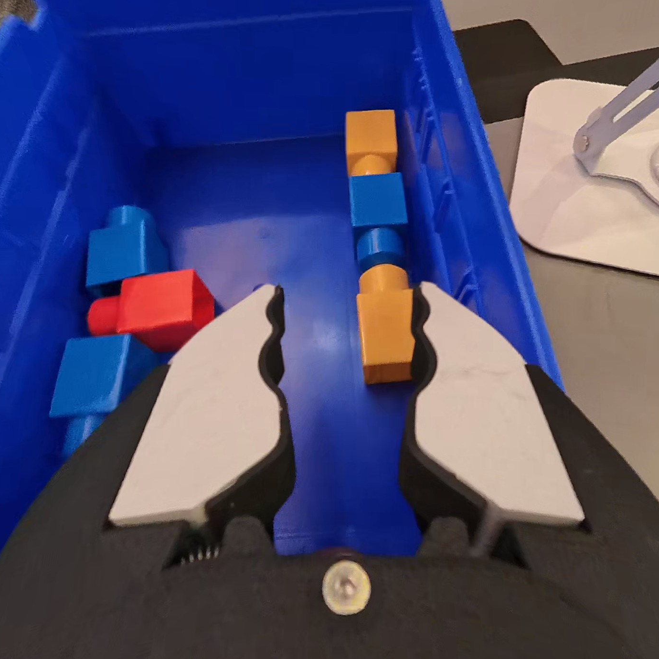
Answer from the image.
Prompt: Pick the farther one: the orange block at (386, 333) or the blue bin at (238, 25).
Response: Between the orange block at (386, 333) and the blue bin at (238, 25), the one lying at greater depth is the blue bin.

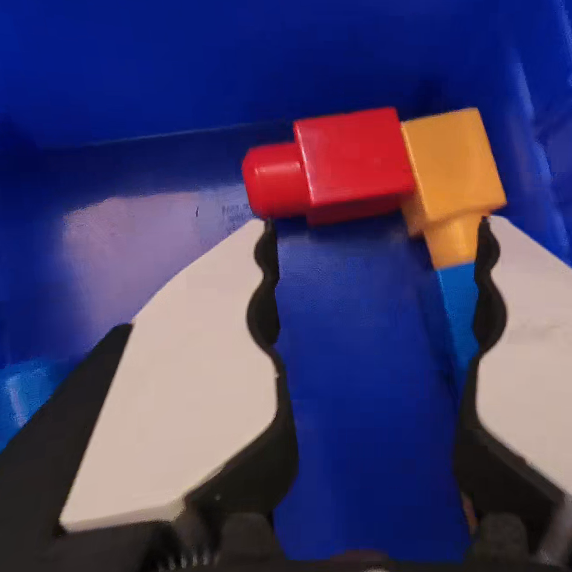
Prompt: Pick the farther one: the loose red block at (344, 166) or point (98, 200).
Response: Between the loose red block at (344, 166) and point (98, 200), the one lying at greater depth is point (98, 200).

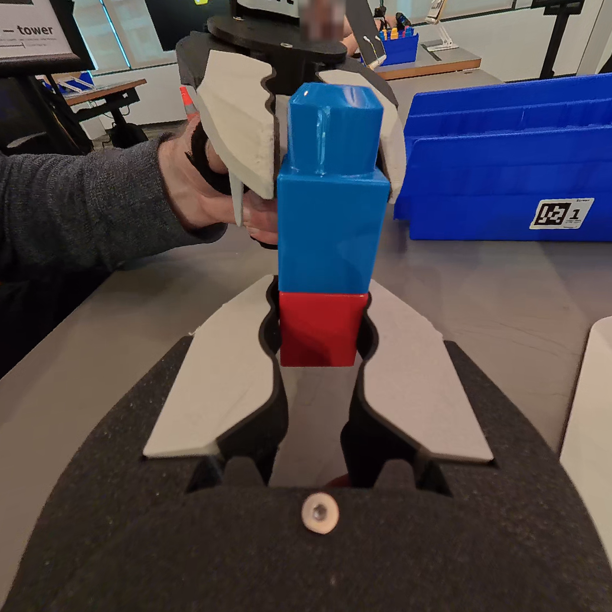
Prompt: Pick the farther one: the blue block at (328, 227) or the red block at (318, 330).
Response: Between the blue block at (328, 227) and the red block at (318, 330), the one lying at greater depth is the red block.

